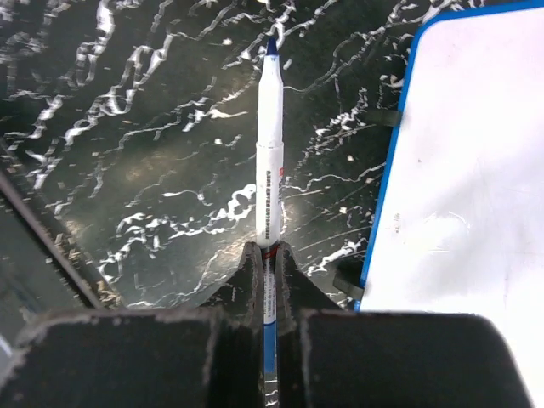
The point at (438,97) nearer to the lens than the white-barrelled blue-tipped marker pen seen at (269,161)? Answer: no
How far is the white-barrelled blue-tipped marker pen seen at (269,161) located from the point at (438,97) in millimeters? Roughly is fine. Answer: 198
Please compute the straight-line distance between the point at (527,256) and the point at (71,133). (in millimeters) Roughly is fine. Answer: 410
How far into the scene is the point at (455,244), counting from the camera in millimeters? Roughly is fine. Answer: 246
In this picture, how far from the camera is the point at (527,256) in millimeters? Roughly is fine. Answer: 216
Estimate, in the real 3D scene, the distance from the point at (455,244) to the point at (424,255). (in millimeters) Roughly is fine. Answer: 25
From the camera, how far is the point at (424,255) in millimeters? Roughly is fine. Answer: 261
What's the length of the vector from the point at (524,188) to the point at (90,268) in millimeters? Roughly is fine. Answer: 413
